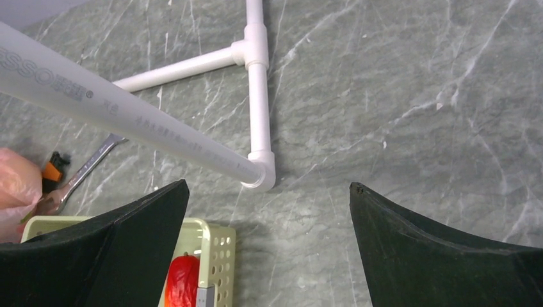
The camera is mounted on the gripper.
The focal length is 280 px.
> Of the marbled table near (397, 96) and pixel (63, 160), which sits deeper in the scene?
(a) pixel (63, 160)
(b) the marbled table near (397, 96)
a
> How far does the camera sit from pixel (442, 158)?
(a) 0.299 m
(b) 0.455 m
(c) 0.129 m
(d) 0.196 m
a
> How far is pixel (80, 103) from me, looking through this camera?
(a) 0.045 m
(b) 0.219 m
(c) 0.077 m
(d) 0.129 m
d
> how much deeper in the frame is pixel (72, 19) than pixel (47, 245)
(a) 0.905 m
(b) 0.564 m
b
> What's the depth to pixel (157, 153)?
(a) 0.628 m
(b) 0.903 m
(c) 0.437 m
c
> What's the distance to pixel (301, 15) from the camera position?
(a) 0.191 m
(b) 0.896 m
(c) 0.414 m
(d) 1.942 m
c
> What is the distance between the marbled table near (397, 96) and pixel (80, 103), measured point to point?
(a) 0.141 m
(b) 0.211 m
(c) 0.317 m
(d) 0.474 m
c
